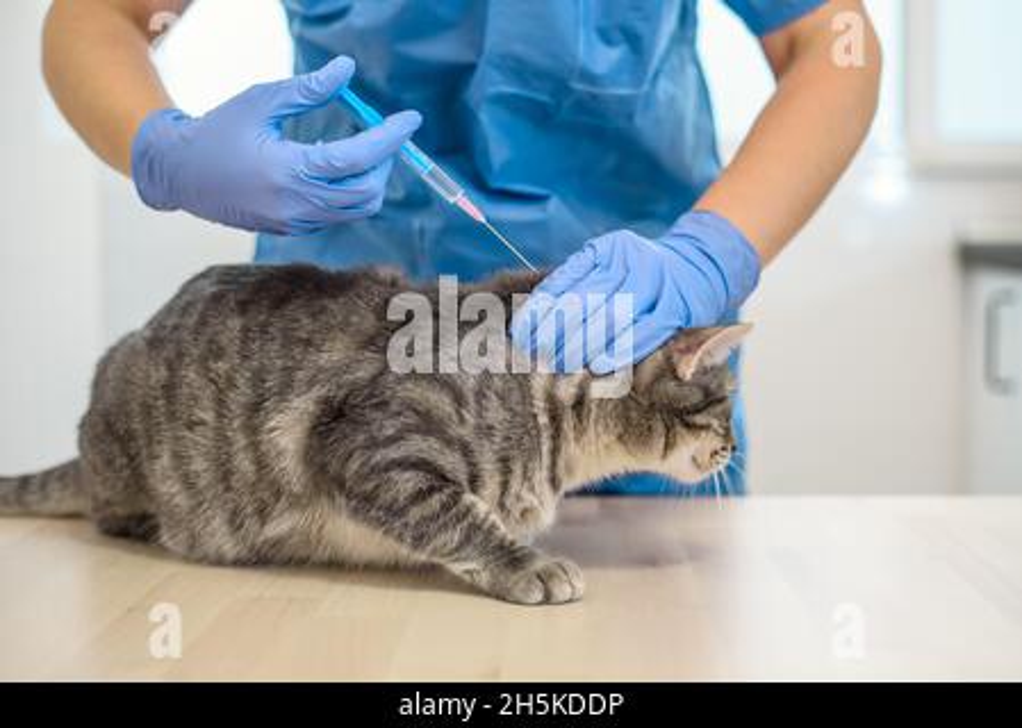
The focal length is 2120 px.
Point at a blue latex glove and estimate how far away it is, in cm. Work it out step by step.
Location: (265, 160)
Endpoints: (133, 167), (417, 128)
Apparent size = √((417 − 133)² + (167 − 128)²) = 287 px
True size ≈ 17.5 cm
Distance from the camera = focal length × true size ÷ apparent size = 2120 × 17.5 ÷ 287 = 129.3 cm
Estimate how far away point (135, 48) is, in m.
1.45
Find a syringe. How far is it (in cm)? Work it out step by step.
Location: (431, 174)
Endpoints: (342, 92), (533, 269)
Apparent size = √((533 − 342)² + (269 − 92)²) = 260 px
True size ≈ 16.5 cm
Distance from the camera = focal length × true size ÷ apparent size = 2120 × 16.5 ÷ 260 = 134.5 cm
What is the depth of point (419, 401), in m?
1.28
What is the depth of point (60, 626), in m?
1.15
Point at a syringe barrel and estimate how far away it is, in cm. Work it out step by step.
Location: (431, 171)
Endpoints: (401, 146), (460, 196)
Apparent size = √((460 − 401)² + (196 − 146)²) = 77 px
True size ≈ 4.9 cm
Distance from the camera = focal length × true size ÷ apparent size = 2120 × 4.9 ÷ 77 = 134.9 cm
